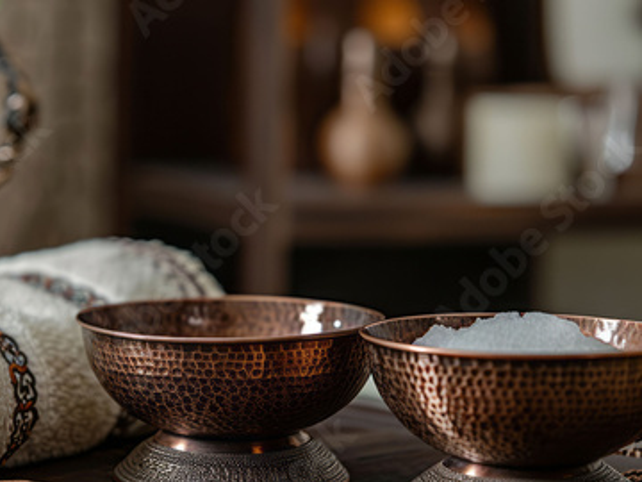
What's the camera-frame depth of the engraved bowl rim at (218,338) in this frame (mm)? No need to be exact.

around 728 mm

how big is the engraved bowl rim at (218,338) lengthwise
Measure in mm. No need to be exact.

around 136 mm

